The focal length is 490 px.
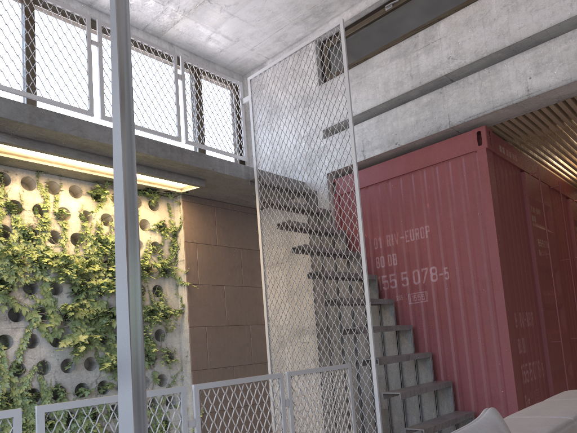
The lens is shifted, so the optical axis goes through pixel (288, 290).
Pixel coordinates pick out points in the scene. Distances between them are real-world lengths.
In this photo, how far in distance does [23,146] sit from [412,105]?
3779 mm

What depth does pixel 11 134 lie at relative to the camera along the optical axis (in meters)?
4.03

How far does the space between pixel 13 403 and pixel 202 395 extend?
6.45 feet

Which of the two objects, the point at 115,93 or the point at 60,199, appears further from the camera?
the point at 60,199

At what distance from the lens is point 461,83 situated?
16.1 feet

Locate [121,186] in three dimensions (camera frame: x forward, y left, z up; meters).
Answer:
(1.76, 0.59, 0.37)

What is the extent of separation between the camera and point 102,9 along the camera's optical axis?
18.3 ft

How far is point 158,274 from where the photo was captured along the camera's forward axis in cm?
571

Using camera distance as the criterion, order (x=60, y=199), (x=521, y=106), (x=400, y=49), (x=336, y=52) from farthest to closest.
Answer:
(x=336, y=52)
(x=400, y=49)
(x=60, y=199)
(x=521, y=106)

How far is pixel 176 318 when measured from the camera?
5.80 meters

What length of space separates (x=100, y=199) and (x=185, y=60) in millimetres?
1696

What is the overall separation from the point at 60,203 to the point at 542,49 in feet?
15.6

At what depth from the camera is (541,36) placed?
449 cm

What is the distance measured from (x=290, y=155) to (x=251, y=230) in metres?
1.11

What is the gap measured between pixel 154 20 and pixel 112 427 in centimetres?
465

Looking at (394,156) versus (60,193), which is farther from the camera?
(394,156)

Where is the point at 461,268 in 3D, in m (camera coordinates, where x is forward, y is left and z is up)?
(4.97, -1.74, 0.22)

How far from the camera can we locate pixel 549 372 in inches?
210

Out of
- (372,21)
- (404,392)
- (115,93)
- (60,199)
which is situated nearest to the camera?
(115,93)

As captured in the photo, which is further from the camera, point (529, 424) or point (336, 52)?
point (336, 52)

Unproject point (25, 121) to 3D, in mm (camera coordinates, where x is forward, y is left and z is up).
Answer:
(3860, 2058, 1323)

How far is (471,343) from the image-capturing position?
488 centimetres

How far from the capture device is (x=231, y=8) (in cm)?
573
